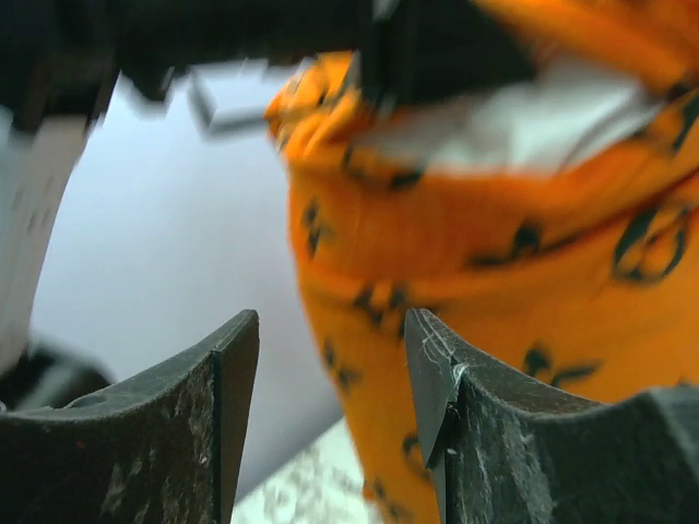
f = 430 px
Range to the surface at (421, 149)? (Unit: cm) That's 23.0 cm.
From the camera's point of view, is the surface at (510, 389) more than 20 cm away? no
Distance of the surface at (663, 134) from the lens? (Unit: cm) It's about 18.8 cm away.
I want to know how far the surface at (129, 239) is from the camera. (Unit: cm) Roughly 61.0 cm from the viewpoint.
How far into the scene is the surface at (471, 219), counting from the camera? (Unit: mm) Close to 225 mm.
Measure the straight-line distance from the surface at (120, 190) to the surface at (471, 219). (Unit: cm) It comes to 54.4 cm.
